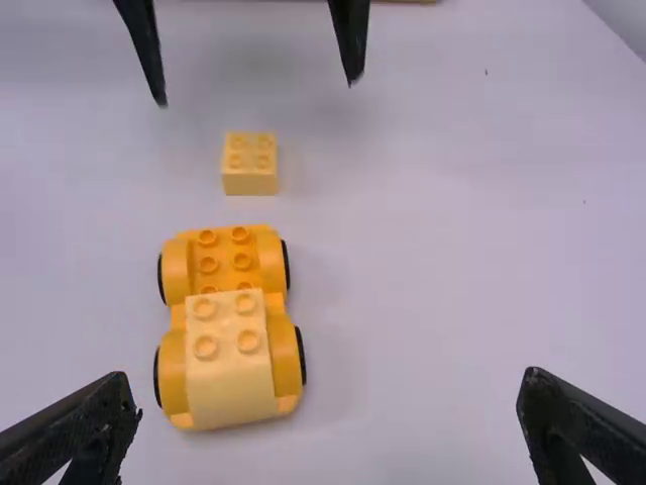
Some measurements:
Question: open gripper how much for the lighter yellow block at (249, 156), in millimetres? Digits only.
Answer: 33

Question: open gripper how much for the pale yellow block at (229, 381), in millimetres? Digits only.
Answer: 30

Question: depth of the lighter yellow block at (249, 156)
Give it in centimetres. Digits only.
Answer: 23.8

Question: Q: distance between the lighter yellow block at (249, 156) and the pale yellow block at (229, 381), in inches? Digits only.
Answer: 5.5

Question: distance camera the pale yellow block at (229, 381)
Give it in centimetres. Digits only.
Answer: 14.7

